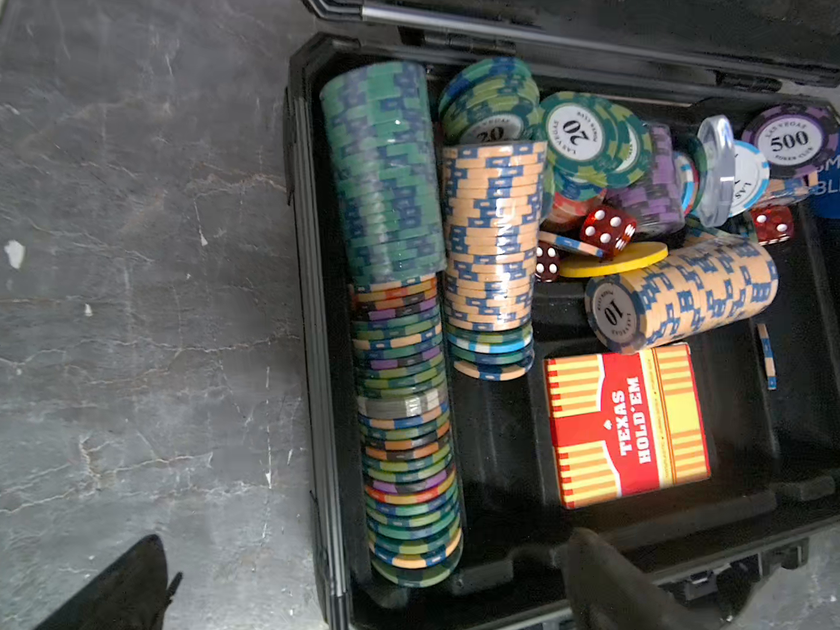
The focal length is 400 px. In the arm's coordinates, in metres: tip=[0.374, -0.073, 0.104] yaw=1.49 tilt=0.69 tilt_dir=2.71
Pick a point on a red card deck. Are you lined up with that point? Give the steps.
Red card deck: at (628, 425)
Where the gripper would land if it went straight down: (327, 514)
Offset right in the image ≈ 0.150 m
Offset up in the image ≈ 0.025 m
Image right, in the arm's axes = (cos(yaw), sin(yaw)) = (cos(1.49), sin(1.49)) = (0.081, 0.997)
Image up, in the arm's axes = (-sin(yaw), cos(yaw)) = (-0.997, 0.081)
Move = offset right × image right + offset up × image up = 0.150 × (0.081, 0.997) + 0.025 × (-0.997, 0.081) = (-0.013, 0.152) m
New position = tip + move = (0.374, -0.073) + (-0.013, 0.152) = (0.361, 0.079) m
Distance to move = √((-0.013)² + 0.152²) = 0.153 m
Lined up (within 0.02 m)? 0.153 ≥ 0.02, so no
